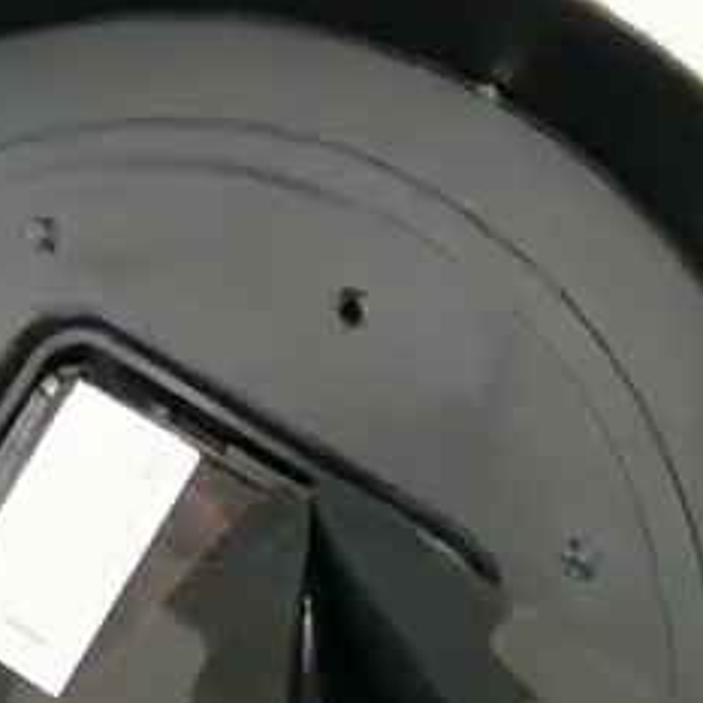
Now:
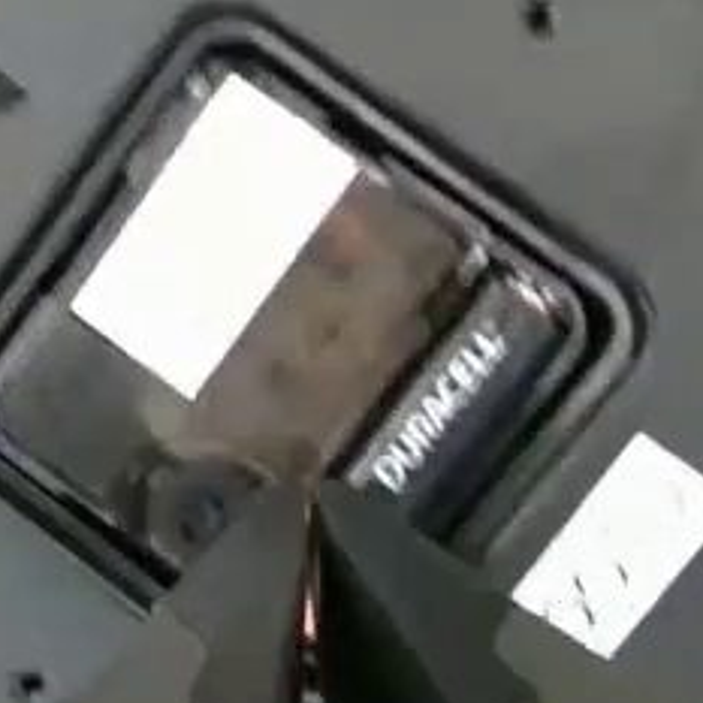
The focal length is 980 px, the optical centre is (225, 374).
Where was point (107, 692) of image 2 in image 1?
on the gripper
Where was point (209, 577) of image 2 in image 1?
on the gripper
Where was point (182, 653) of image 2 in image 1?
on the gripper
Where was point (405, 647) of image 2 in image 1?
on the gripper
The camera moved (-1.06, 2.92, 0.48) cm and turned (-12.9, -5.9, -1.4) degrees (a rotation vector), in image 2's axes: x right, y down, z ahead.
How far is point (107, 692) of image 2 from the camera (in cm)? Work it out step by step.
Same point in image 1: it moves with the camera, so can't triangulate
Depth by eye ≈ 6.2 cm
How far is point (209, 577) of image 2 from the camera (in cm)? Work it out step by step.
Same point in image 1: it moves with the camera, so can't triangulate
Depth by eye ≈ 8.0 cm
